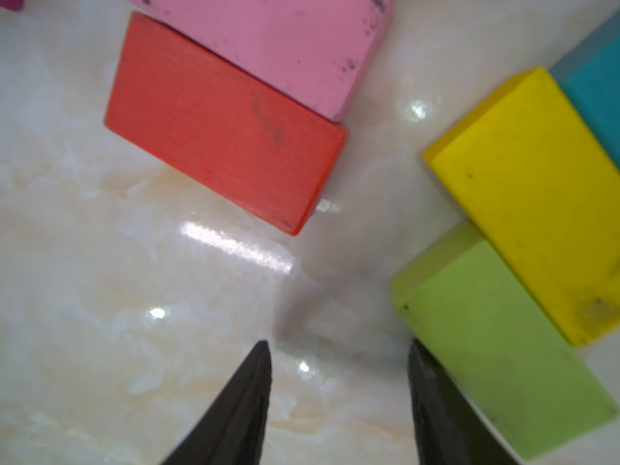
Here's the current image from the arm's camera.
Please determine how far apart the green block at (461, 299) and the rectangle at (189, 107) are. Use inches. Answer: about 3 inches
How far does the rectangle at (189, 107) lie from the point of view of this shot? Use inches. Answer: about 3 inches
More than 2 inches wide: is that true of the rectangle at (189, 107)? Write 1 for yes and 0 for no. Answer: 0
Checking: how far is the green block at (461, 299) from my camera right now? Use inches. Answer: about 3 inches
